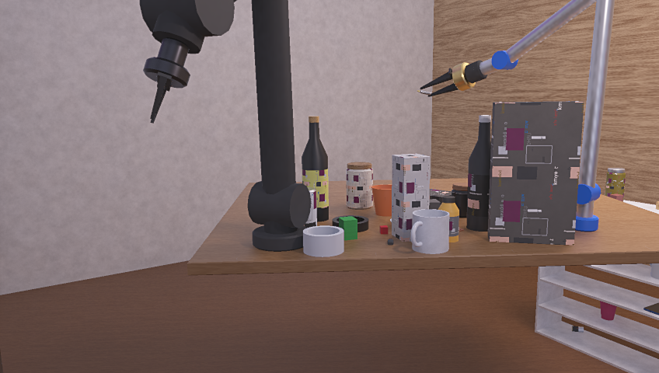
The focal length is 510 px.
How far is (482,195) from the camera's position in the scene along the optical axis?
1.320m

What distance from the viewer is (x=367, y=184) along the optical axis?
1606mm

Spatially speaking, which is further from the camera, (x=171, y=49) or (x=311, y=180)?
(x=311, y=180)

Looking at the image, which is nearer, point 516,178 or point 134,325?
point 516,178

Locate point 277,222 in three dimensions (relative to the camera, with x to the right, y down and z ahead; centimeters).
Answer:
(-12.4, 8.6, 120.7)

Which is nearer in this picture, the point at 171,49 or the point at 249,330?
the point at 171,49

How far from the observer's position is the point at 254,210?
1212mm

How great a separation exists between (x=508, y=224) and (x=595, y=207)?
0.541m

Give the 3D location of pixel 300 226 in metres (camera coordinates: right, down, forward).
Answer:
(-0.070, 0.096, 1.220)

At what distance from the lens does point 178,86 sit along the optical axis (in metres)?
0.874

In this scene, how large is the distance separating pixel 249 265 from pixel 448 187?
42.43 inches

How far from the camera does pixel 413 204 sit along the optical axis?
1245mm

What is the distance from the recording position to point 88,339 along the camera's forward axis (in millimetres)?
2472

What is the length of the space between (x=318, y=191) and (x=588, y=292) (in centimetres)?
148.5

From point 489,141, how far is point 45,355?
85.74 inches

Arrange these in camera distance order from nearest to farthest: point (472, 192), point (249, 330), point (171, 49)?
point (171, 49), point (472, 192), point (249, 330)

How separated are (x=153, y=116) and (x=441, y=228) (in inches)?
26.00

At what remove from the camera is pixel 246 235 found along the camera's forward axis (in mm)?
1334

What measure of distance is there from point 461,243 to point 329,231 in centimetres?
31.9

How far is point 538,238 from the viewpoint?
1217mm

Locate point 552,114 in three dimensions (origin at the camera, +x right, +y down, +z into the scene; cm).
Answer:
(50.8, -16.4, 116.3)

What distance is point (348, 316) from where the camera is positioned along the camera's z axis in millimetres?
2685

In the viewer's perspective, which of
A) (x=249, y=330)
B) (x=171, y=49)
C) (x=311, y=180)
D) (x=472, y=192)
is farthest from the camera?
(x=249, y=330)
